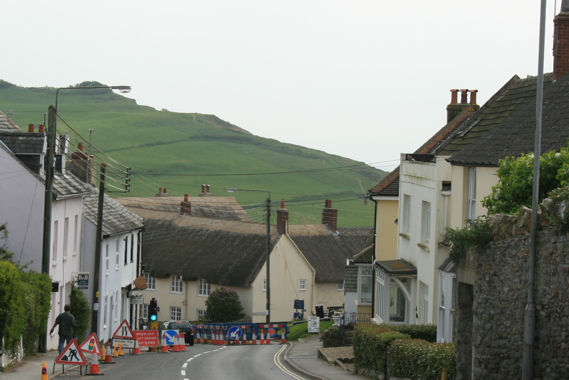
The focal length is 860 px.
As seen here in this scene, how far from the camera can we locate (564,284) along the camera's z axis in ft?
52.9

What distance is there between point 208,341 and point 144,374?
31.6m

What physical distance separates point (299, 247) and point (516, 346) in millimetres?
50458

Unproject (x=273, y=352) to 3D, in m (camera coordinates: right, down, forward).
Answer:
(-0.56, 8.20, 43.44)

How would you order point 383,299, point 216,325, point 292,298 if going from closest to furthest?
point 383,299 < point 216,325 < point 292,298

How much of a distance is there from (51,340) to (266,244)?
32370 millimetres

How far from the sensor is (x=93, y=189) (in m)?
42.2

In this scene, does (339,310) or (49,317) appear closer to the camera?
(49,317)

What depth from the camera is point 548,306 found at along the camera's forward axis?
16682mm

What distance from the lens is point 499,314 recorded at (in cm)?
1866

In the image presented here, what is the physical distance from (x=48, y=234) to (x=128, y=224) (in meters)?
20.2

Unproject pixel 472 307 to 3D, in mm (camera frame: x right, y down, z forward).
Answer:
(4343, 2723, 20178)

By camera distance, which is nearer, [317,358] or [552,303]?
[552,303]

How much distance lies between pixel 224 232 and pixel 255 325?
562 inches

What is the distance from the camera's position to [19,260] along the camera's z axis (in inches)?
1250

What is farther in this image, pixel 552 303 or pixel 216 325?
pixel 216 325

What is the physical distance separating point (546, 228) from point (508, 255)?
175 cm

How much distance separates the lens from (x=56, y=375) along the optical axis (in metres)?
23.4

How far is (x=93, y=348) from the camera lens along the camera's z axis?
78.4ft

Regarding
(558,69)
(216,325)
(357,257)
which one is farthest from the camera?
(216,325)

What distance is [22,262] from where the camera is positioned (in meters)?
32.5

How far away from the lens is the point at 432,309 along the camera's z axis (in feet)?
89.4

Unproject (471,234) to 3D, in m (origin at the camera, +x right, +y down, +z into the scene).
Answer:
(4.13, 1.00, 19.43)
